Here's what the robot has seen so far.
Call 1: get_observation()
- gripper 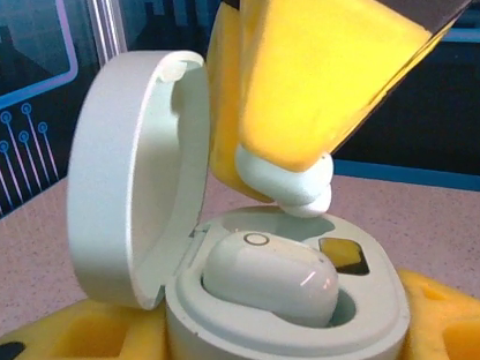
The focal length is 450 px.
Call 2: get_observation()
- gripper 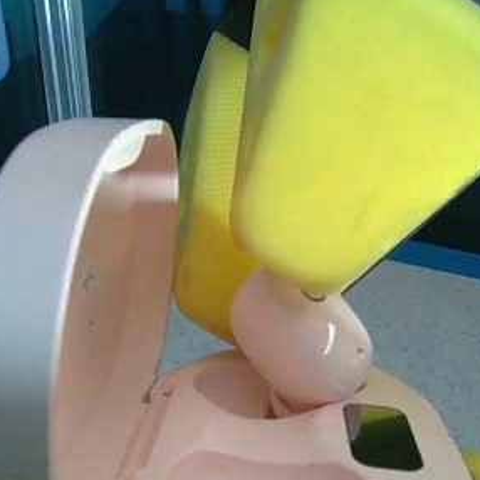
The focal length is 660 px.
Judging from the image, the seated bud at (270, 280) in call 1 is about 2.0cm long.
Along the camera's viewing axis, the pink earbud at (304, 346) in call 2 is 8.2cm out.
